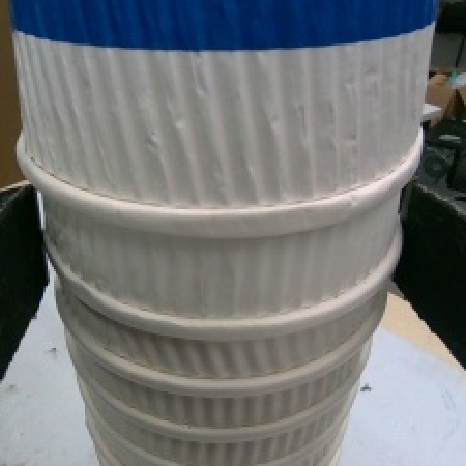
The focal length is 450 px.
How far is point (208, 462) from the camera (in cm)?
8.7
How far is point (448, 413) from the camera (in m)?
0.356
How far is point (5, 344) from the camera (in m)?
0.085
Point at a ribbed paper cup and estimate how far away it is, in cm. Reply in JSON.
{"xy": [216, 96], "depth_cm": 5.2}
